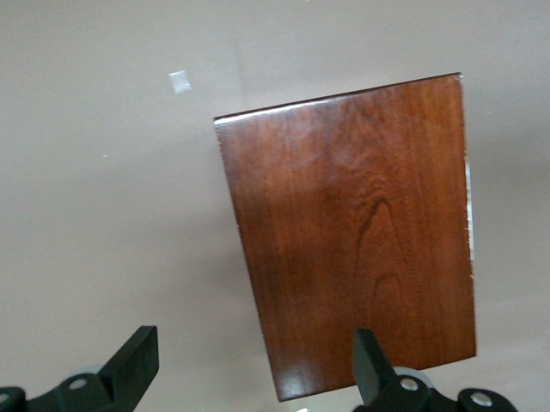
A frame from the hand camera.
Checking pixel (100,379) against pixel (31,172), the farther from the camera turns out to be pixel (31,172).
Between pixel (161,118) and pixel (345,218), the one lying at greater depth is pixel (161,118).
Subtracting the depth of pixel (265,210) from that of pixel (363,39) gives 16.6 cm.
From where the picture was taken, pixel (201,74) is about 51.4 cm away.
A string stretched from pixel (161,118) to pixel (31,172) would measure 22.3 cm.
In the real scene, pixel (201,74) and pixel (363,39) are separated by 25.9 cm, point to point.
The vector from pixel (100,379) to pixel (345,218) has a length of 28.7 cm.
